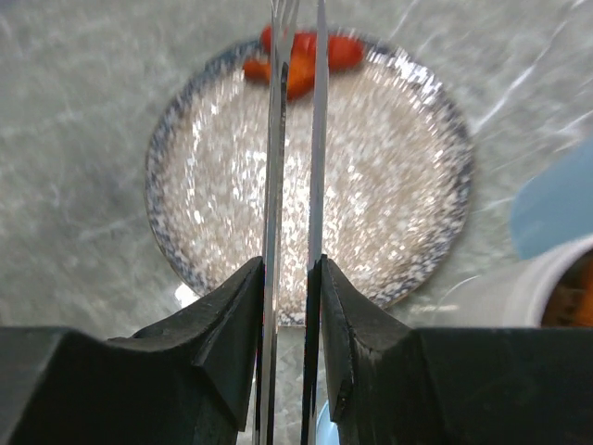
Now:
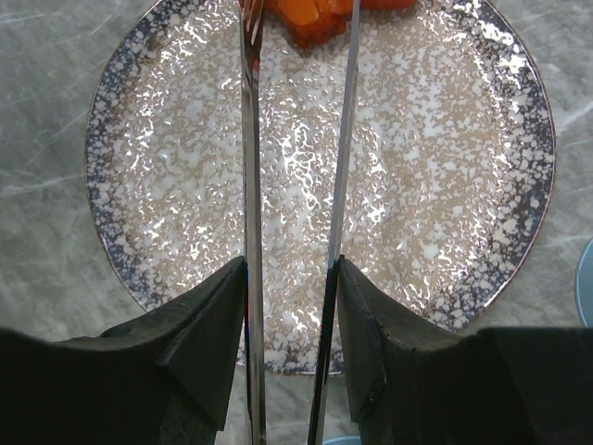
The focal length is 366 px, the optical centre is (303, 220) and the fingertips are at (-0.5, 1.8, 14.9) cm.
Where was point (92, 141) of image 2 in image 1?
[148, 187]
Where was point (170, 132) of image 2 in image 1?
[202, 173]
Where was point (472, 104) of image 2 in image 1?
[411, 122]
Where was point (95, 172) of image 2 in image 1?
[153, 208]
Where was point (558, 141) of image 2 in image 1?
[476, 137]
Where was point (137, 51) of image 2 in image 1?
[172, 122]
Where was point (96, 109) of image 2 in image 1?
[149, 165]
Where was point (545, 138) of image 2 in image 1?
[463, 135]
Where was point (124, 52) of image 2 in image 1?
[164, 124]
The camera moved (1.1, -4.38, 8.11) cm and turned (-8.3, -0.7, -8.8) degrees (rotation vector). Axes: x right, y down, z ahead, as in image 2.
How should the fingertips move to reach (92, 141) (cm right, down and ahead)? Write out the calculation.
In image 1: (148, 187)
Lens distortion: small
Corrected for the turn = (148, 187) rotated by (8.3, 0.7, 8.8) degrees = (160, 109)
Parallax in x = 160 - 92 = 68 px
Pixels from centre = 160 - 303 = -143 px
Depth = (focal length · move right - pixels from centre · move ahead) / parallax = (366 · 1.1 - (-143) · 8.11) / 68 = (402.6 - (-1159.73)) / 68 = 1562.33 / 68 = 23.0 cm
Right of the camera ≈ -13.5 cm
Down from the camera ≈ -5.0 cm
Offset = (right, down, depth) - fingertips = (-13.5, -5.0, 23.0) - (-0.5, 1.8, 14.9) = (-13.0, -6.8, 8.1) cm
Between the fingers? no
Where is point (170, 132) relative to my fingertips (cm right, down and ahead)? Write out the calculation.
In image 1: (202, 173)
Lens distortion: small
Corrected for the turn = (202, 173) rotated by (8.3, 0.7, 8.8) degrees = (216, 103)
Parallax in x = 216 - 170 = 46 px
Pixels from centre = 216 - 303 = -87 px
Depth = (focal length · move right - pixels from centre · move ahead) / parallax = (366 · 1.1 - (-87) · 8.11) / 46 = (402.6 - (-705.57)) / 46 = 1108.17 / 46 = 24.1 cm
Right of the camera ≈ -8.9 cm
Down from the camera ≈ -5.9 cm
Offset = (right, down, depth) - fingertips = (-8.9, -5.9, 24.1) - (-0.5, 1.8, 14.9) = (-8.4, -7.7, 9.2) cm
Between the fingers? no
